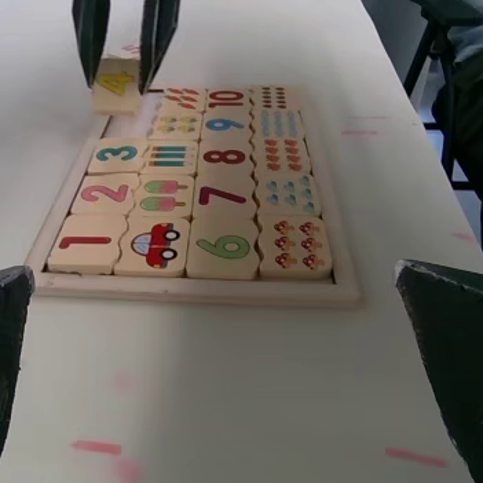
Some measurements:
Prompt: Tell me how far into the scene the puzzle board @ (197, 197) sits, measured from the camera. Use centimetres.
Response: 25.2 centimeters

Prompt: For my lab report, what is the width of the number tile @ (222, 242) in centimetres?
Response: 2.7 centimeters

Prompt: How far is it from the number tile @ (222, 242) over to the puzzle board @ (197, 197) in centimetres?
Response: 3.4 centimeters

